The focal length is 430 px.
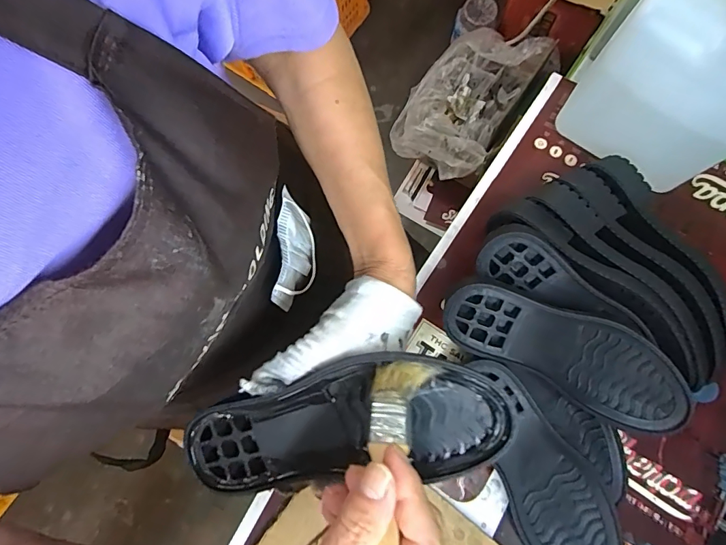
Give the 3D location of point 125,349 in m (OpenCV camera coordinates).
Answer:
(-0.106, 0.034, 0.193)

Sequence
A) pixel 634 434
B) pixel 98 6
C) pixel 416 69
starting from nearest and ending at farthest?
pixel 98 6
pixel 634 434
pixel 416 69

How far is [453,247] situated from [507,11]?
0.932 meters

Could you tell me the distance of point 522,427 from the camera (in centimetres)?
34.6

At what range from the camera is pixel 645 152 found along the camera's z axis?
1.214 feet

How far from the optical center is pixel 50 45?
0.473 feet

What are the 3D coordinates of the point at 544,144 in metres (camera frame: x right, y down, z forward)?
(0.185, -0.131, 0.440)

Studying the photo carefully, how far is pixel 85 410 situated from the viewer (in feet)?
0.670

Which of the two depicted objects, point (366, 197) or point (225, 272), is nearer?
point (225, 272)

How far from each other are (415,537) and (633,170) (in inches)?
13.72

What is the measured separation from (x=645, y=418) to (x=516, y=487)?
0.120 metres

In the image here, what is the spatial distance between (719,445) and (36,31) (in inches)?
21.21

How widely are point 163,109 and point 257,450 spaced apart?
0.679ft

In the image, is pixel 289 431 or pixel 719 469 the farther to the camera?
pixel 719 469

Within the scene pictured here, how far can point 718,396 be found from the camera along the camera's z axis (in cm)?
39.0

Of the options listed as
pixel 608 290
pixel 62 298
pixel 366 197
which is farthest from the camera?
pixel 608 290

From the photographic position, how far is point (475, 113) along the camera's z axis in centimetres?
112.3

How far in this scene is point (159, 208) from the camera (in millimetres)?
162

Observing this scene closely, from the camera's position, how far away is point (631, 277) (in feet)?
1.117

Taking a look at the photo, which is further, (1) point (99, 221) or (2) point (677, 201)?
(2) point (677, 201)

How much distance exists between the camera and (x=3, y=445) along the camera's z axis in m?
0.195

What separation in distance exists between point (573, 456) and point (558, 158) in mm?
280

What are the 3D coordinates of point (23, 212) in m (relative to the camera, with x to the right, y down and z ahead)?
(-0.131, -0.023, 0.168)
